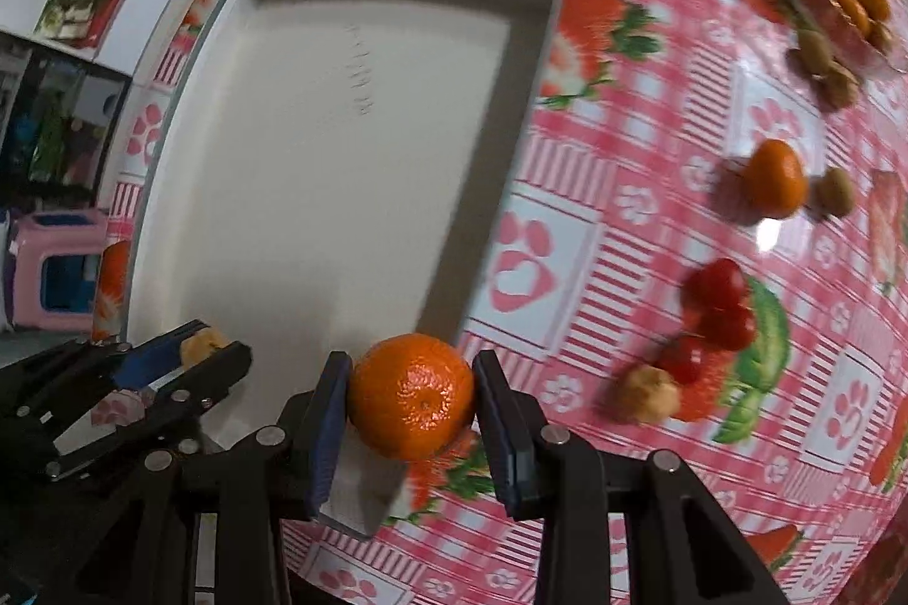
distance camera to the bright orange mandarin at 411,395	9.8 cm
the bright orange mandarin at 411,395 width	3.5 cm
